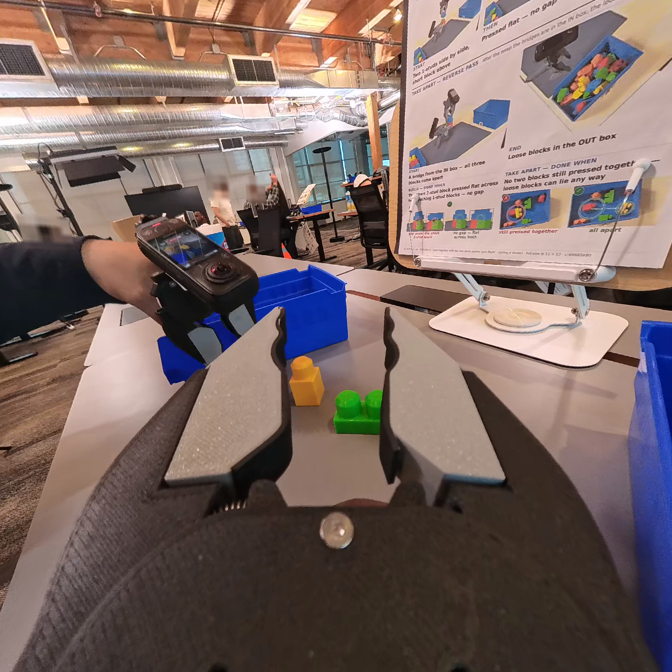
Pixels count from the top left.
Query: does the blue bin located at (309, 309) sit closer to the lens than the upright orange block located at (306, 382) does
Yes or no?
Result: No.
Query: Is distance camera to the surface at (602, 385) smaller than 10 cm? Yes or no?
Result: No.
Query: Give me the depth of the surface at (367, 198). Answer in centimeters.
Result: Approximately 292.6 cm.
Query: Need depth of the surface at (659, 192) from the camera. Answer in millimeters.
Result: Approximately 226 mm.
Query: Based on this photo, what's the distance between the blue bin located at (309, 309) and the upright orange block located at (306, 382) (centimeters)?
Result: Approximately 14.0 cm.
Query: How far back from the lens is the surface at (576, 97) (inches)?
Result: Approximately 9.8 in.
